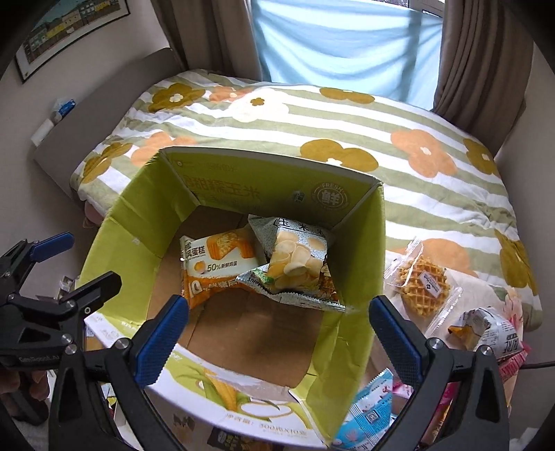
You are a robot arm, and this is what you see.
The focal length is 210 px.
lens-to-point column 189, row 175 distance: 29.0 cm
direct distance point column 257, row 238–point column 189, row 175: 14.3 cm
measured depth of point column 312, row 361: 22.3 cm
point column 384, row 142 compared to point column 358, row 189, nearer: point column 358, row 189
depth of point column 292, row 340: 23.9 cm
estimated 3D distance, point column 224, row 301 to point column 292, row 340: 10.4 cm
